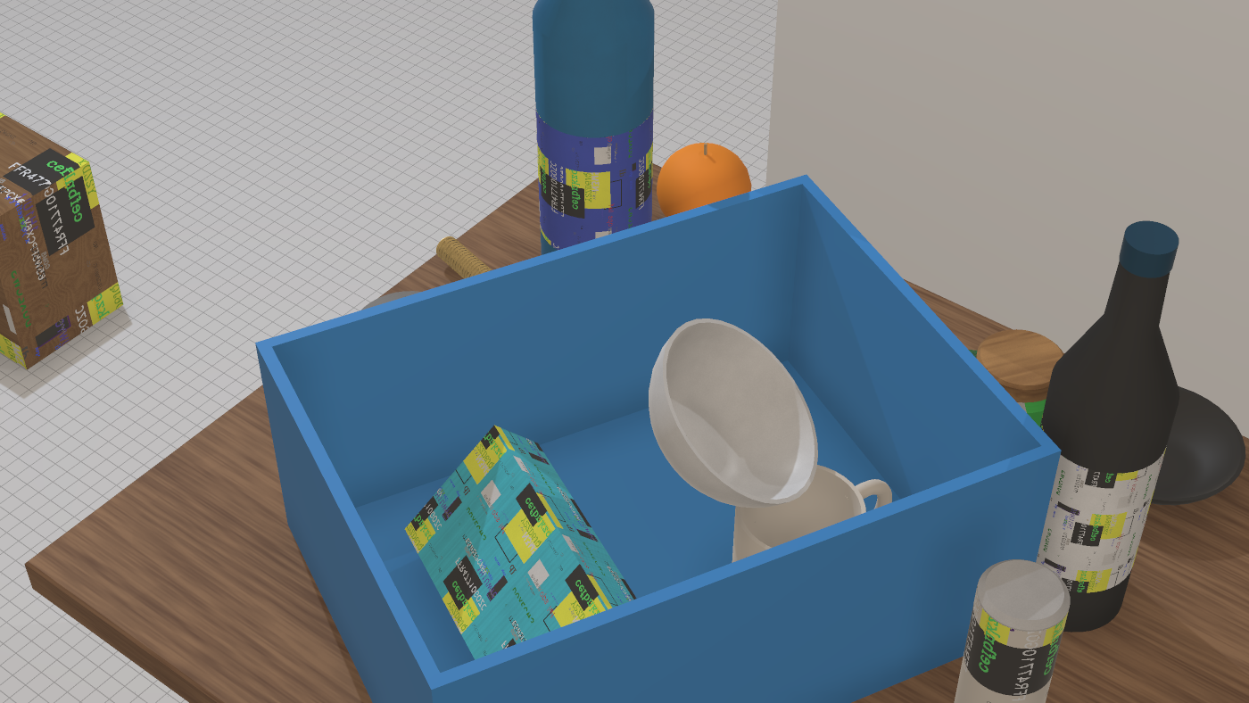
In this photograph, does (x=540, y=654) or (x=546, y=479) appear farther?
(x=546, y=479)

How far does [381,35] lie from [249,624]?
225.4 centimetres

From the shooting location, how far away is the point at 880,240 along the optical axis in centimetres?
190.8

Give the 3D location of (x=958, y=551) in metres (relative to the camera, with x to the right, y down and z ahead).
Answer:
(0.201, 0.121, 1.122)

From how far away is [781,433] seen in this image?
121.9 cm

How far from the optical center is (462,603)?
1183 mm

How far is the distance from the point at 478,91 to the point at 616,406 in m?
1.938

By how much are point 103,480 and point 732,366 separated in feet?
5.027

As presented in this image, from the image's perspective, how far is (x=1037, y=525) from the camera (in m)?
1.144

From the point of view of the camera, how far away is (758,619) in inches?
42.17

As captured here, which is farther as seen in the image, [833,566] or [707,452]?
[707,452]

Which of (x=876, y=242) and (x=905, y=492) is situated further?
(x=876, y=242)

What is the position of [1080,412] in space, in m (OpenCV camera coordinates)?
(0.269, 0.036, 1.099)

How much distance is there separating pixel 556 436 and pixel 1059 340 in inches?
26.95

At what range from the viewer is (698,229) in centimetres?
127.6

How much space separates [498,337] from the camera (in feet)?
4.115

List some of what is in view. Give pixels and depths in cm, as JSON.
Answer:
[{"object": "bottle", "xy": [1111, 432], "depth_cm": 109.5}, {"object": "box", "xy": [512, 548], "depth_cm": 117.0}]

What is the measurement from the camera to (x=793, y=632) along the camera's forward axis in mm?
1096
